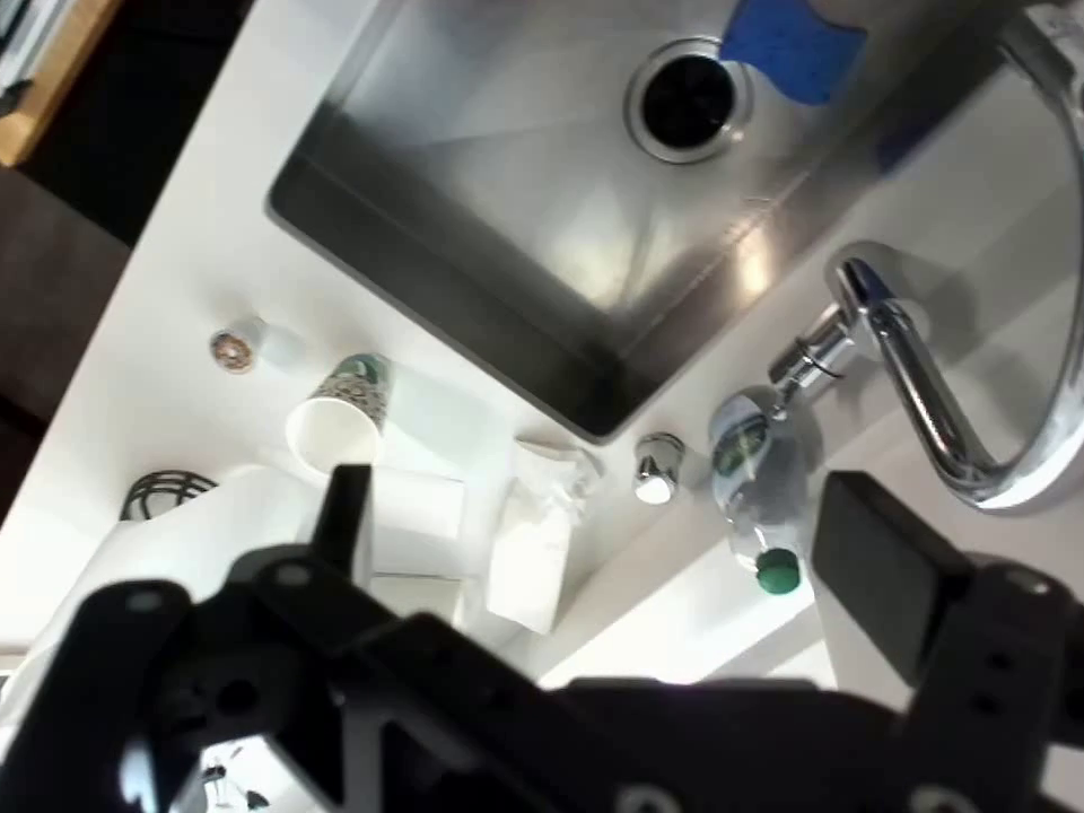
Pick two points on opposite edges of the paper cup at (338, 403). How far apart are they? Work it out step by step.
Actual span ≈ 11.1 cm
Opposite edges: (328, 474), (345, 358)
Apparent span = √((345 − 328)² + (474 − 358)²) = 117 px
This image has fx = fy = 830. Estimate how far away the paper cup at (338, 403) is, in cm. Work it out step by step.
Depth = focal length × actual span / apparent span = 830 × 11.1 / 117 = 78.7 cm
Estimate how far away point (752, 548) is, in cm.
65.2
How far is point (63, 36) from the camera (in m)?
1.146
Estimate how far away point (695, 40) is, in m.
0.779
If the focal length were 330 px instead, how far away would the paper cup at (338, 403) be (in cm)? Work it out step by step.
Depth = focal length × actual span / apparent span = 330 × 11.1 / 117 = 31.3 cm
